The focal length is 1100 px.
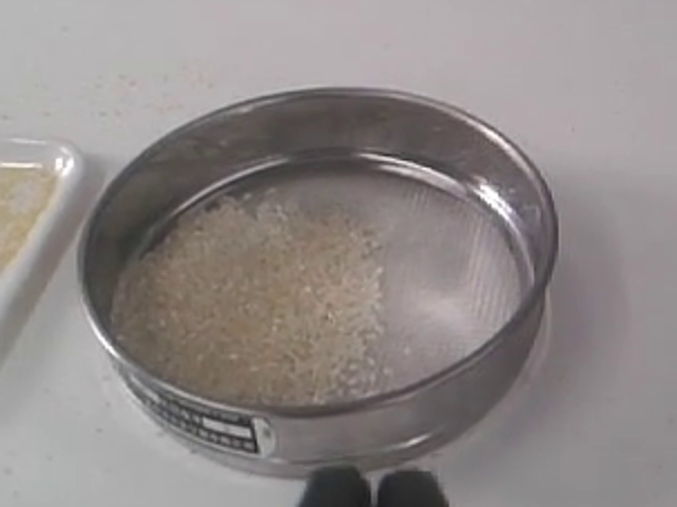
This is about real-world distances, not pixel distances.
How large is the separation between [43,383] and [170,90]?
0.716ft

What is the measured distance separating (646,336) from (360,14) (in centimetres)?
30.2

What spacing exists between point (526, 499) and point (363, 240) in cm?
15.8

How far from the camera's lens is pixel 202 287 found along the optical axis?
50.5 cm

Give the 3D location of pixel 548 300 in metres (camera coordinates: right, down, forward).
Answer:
(0.095, 0.021, 0.496)

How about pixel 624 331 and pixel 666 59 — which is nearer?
pixel 624 331

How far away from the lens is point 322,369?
466 mm

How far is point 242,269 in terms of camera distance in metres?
0.514

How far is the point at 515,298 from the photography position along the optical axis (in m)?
0.492

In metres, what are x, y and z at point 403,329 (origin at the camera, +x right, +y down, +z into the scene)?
(0.029, 0.033, 0.484)

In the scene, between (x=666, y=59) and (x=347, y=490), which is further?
(x=666, y=59)

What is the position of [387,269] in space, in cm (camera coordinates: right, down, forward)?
(2.3, 0.7, 51.2)

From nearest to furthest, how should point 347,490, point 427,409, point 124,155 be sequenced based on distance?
1. point 347,490
2. point 427,409
3. point 124,155

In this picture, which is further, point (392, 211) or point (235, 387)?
point (392, 211)

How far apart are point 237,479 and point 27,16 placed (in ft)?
1.280

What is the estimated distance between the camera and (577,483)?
0.424 metres

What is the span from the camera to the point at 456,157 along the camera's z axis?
0.542 meters

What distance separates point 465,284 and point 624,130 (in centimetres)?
14.8

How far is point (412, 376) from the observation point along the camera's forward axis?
18.22 inches

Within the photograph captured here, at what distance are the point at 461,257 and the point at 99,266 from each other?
16.5 cm

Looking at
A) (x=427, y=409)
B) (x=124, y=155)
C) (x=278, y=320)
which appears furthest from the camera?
(x=124, y=155)

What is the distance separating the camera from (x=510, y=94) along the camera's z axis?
615mm

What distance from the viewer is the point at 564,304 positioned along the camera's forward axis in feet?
1.622
